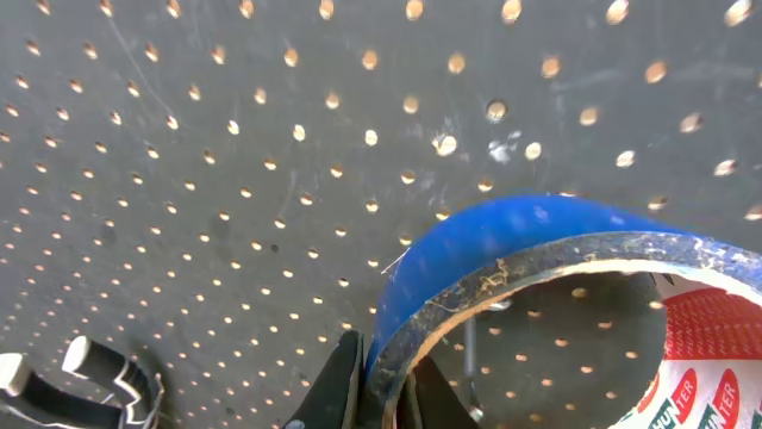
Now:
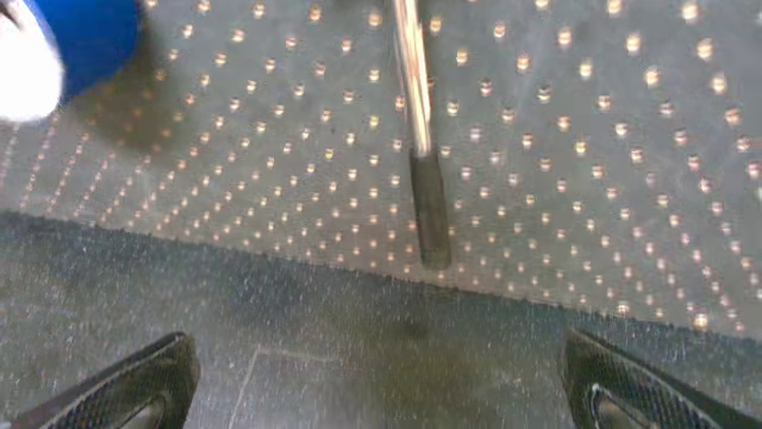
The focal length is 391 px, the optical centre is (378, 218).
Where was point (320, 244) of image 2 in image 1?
out of view
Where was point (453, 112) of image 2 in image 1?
out of view
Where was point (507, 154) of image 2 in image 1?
out of view
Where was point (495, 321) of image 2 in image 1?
out of view
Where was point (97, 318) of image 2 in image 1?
out of view
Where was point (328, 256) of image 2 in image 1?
out of view
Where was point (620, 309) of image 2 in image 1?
out of view
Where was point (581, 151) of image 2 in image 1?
out of view
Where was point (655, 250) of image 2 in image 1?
out of view
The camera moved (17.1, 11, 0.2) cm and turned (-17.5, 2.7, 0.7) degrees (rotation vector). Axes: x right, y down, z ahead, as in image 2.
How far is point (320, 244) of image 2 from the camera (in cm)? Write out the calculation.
In image 1: out of view, so can't triangulate
Depth ≈ 29.2 cm
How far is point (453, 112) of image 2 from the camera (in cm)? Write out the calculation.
In image 1: out of view, so can't triangulate
Depth ≈ 18.6 cm
